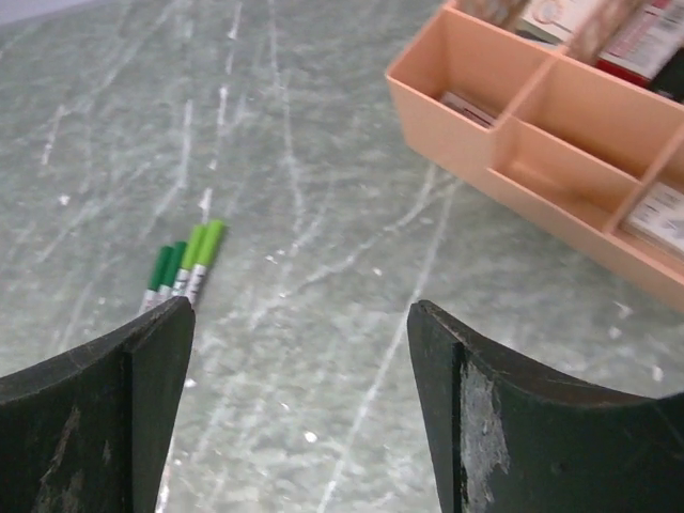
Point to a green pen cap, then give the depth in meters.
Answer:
(196, 243), 0.403 meters

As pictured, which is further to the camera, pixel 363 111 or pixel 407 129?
pixel 363 111

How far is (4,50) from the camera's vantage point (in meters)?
0.598

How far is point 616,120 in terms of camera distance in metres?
0.280

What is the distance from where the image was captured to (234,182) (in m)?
0.424

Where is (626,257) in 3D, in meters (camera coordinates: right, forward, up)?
(0.170, 0.284, 0.000)

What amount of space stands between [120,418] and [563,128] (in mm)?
316

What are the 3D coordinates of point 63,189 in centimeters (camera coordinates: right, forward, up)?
(-30.2, 48.5, 7.2)

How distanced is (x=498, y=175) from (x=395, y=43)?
0.611 ft

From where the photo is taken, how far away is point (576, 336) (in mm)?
310

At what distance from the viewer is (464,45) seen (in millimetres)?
322

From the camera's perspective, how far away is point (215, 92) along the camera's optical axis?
0.466 metres

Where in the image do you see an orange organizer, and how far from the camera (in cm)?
(541, 203), 30.4 cm

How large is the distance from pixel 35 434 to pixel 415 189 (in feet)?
1.091

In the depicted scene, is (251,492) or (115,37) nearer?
(251,492)

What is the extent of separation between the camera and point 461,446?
0.097 metres

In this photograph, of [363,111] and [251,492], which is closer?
[251,492]

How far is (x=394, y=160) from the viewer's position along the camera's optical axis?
38.6 cm

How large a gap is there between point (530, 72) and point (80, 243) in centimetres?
42.6
